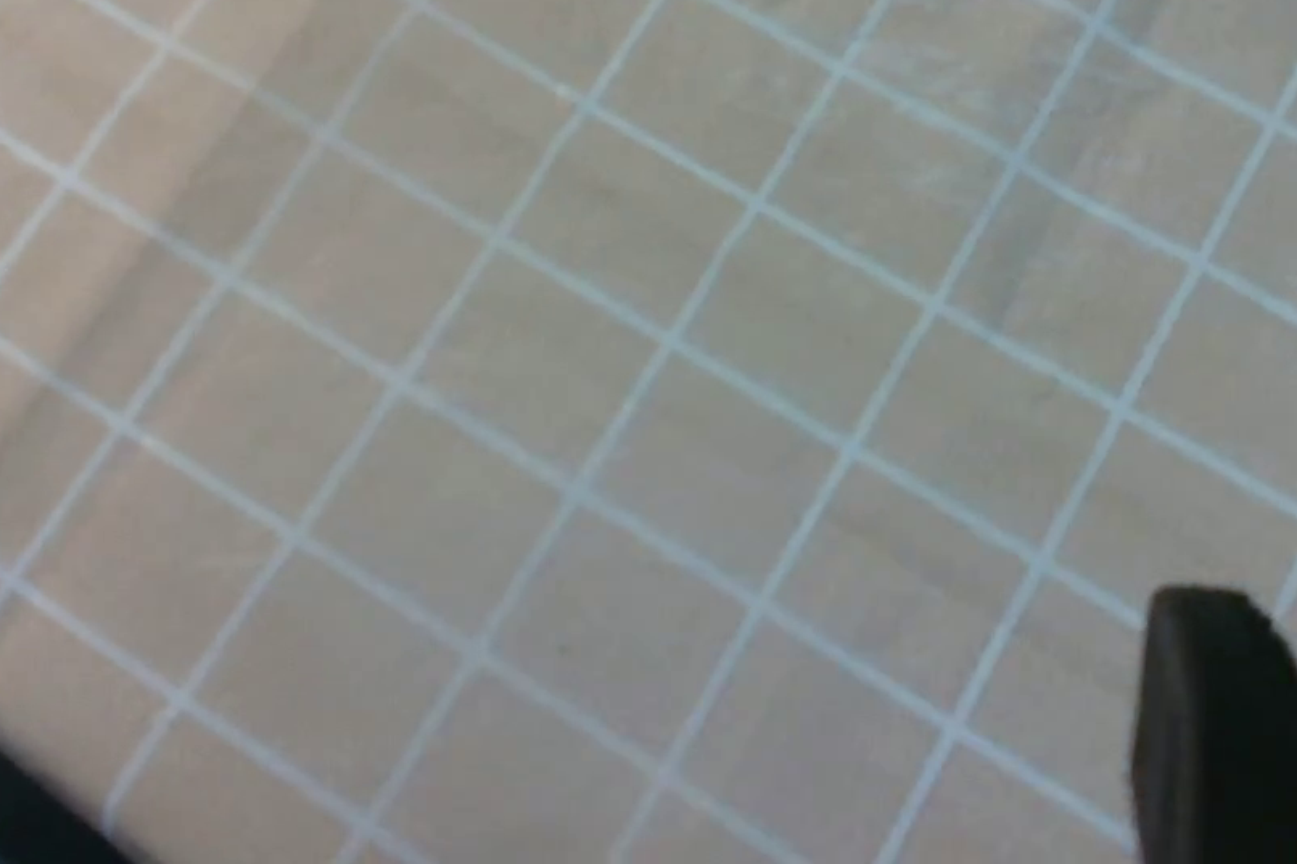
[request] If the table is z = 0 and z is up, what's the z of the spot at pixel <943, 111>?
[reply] Around 0.0 cm.
